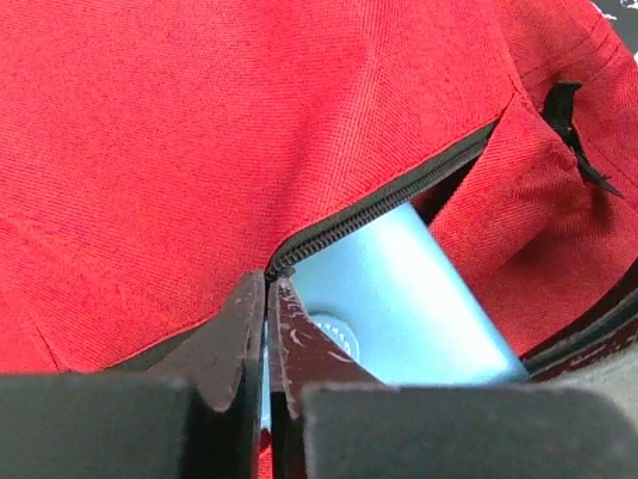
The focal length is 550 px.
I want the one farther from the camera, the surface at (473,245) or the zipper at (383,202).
Looks like the surface at (473,245).

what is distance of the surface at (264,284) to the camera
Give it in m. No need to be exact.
0.14 meters, roughly.

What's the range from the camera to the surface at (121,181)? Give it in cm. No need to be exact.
It's roughly 21 centimeters from the lens.

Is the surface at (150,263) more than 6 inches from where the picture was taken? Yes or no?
Yes.

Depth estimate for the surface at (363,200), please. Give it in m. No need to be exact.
0.17 meters or so.

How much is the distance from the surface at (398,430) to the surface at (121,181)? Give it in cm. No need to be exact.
approx 20 centimeters

